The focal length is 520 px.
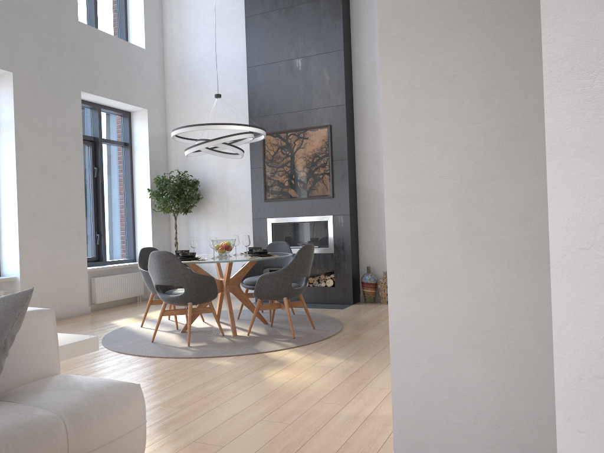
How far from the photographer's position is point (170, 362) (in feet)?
14.0

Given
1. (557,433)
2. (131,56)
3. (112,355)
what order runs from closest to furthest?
(557,433)
(112,355)
(131,56)

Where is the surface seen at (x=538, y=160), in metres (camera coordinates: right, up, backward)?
(0.87, 0.24, -1.93)

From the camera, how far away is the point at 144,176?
8.28 metres

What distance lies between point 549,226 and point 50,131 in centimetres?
691

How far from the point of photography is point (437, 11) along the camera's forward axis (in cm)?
207

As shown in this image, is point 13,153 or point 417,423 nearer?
point 417,423

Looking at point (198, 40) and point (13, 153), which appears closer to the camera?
point (13, 153)

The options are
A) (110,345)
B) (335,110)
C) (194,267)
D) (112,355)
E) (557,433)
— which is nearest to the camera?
(557,433)

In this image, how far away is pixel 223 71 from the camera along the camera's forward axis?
815cm

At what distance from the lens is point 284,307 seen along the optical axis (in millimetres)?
5132

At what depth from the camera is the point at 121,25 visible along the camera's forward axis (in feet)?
27.4

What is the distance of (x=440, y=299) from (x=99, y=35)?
6969 millimetres

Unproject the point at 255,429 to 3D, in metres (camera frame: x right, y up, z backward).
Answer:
(-0.25, -1.07, -2.77)

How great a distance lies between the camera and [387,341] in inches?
186

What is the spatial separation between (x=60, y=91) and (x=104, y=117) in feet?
4.20

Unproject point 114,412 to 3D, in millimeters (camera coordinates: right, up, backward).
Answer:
(-759, -752, -2119)

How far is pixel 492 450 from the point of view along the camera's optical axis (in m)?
2.01

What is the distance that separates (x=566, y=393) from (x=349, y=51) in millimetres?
6961

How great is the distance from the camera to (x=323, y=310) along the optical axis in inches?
260

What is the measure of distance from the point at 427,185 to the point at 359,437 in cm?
134

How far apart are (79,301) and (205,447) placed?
4999 mm
